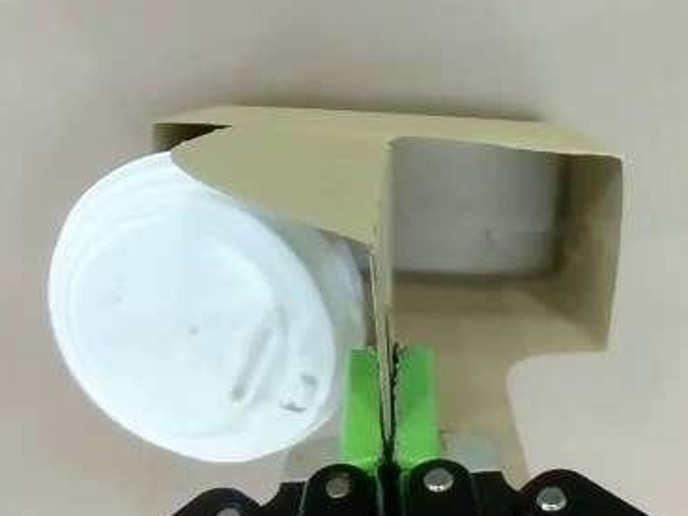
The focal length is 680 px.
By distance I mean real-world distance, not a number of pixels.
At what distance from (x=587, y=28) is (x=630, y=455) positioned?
272 millimetres

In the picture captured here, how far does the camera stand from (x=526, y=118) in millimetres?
347

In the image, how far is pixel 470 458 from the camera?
11.1cm

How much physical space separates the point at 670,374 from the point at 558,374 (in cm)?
7.7

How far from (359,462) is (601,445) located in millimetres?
346

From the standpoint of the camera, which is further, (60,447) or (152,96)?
(60,447)

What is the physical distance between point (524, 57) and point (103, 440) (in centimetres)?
34.1

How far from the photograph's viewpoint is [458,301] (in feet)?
1.196

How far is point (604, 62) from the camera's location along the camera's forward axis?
336mm

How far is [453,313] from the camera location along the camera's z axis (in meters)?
0.359

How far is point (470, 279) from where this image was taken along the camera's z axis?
37.4cm

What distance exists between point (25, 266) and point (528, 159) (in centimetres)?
29.5

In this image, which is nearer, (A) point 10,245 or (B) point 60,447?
(A) point 10,245

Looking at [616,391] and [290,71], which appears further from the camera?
[616,391]

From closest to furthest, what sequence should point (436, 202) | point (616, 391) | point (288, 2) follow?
point (288, 2), point (436, 202), point (616, 391)

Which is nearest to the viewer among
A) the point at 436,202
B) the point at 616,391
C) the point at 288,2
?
the point at 288,2

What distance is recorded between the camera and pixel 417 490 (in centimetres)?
10.2

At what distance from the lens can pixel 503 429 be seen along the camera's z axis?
0.398 m

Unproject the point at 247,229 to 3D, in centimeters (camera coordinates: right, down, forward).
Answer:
(-2.7, -0.8, 18.5)

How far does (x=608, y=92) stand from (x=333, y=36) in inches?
5.97

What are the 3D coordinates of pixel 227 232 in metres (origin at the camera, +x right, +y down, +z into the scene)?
(-0.032, -0.007, 0.186)

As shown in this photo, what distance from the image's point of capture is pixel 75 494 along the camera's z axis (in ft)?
1.378

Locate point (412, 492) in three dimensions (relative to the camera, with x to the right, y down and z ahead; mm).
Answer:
(10, 37, 102)
